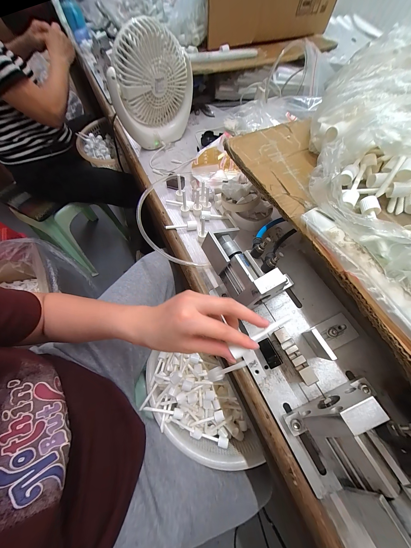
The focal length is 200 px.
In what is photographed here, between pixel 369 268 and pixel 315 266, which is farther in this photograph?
pixel 315 266

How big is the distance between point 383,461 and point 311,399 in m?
0.08

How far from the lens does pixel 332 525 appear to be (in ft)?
0.72

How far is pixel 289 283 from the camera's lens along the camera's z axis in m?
0.29

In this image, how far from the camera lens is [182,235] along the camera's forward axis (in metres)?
0.42

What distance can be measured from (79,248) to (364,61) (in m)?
1.10

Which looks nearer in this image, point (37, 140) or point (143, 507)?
point (143, 507)

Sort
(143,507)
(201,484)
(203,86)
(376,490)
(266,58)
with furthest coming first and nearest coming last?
1. (203,86)
2. (266,58)
3. (201,484)
4. (143,507)
5. (376,490)

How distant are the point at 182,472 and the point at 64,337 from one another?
31.4cm

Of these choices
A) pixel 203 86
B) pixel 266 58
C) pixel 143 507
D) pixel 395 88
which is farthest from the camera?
pixel 203 86

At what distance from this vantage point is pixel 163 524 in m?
0.30

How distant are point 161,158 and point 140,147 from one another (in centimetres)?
7.6

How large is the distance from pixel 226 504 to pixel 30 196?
1.09 m

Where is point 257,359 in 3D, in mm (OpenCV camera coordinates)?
(75, 124, 284)

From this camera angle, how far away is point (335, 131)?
0.887 feet

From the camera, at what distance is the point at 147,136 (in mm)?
512

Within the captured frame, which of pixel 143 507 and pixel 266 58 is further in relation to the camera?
pixel 266 58

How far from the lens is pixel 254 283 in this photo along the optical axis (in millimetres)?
254

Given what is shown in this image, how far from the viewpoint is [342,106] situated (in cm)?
26.2

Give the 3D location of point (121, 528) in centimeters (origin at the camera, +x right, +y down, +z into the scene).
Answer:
(-12.3, 37.2, 28.7)

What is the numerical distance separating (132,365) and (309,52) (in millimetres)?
920

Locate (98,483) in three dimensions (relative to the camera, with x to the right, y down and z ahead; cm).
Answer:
(-13.4, 26.4, 24.7)

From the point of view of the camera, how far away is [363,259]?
0.21 m
